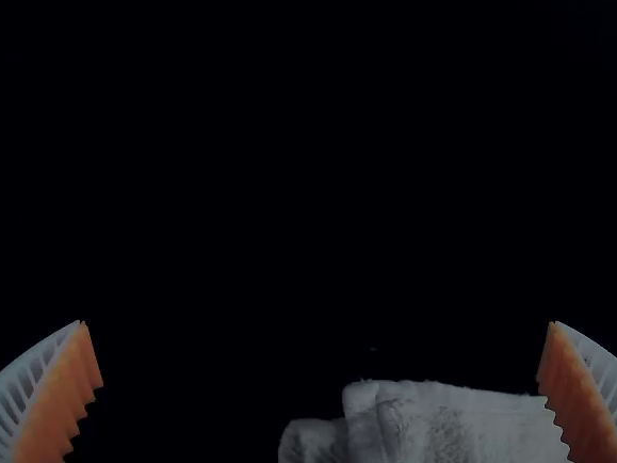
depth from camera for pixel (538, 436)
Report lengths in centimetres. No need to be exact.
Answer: About 24 cm from the camera.
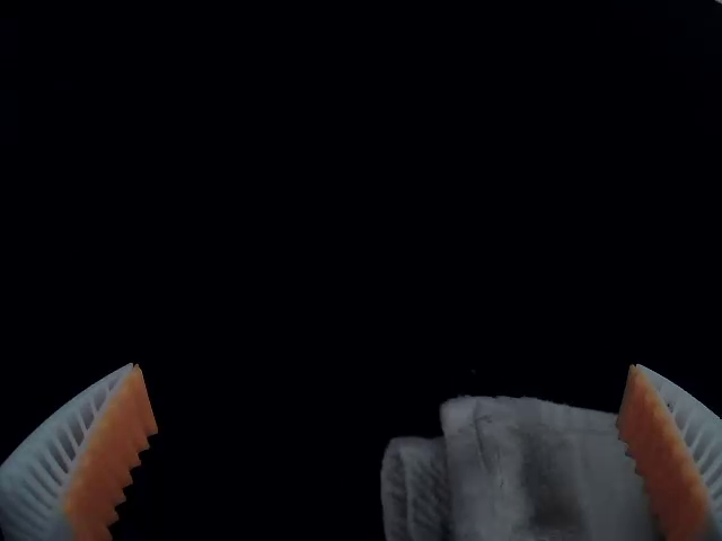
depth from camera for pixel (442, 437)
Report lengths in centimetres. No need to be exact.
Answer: About 21 cm from the camera.
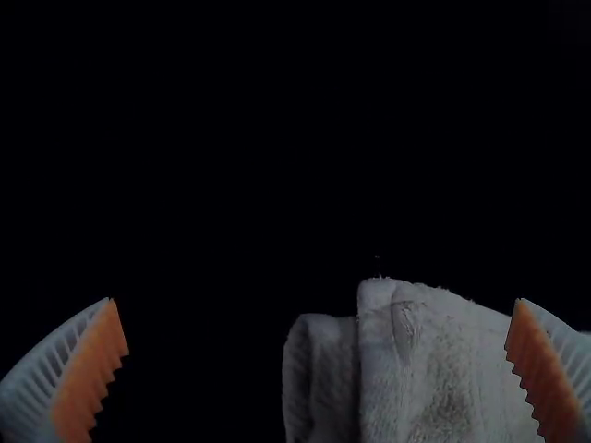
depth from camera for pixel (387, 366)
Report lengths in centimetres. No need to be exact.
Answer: About 16 cm from the camera.
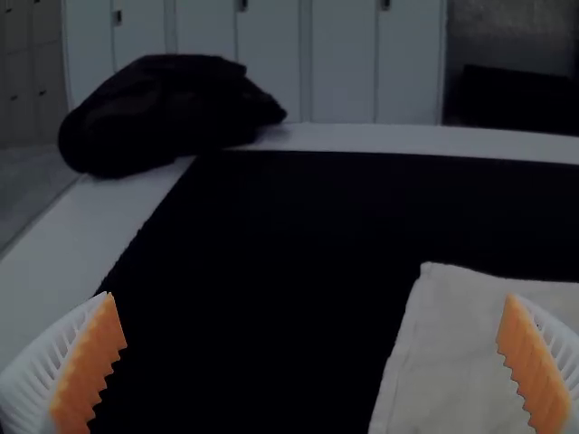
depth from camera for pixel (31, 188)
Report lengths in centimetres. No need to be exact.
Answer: About 275 cm from the camera.
